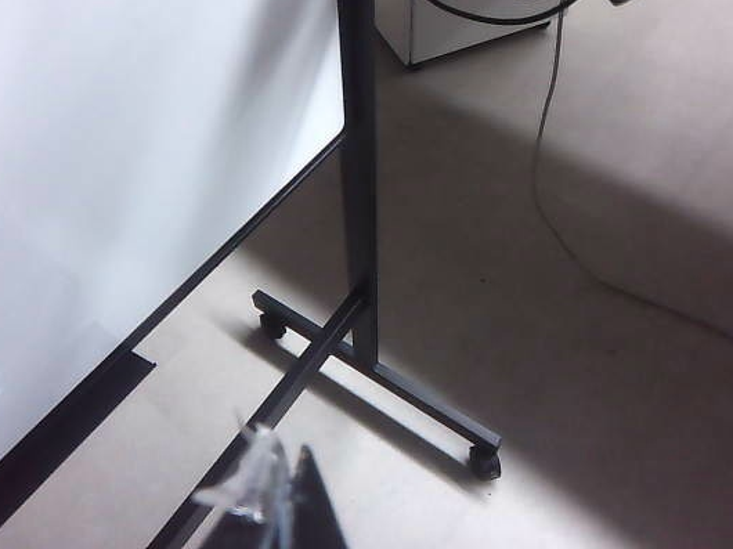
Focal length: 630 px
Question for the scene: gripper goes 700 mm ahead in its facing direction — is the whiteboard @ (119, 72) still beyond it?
No.

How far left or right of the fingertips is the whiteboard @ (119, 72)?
136 mm left.

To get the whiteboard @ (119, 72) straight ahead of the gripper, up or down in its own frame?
Down.

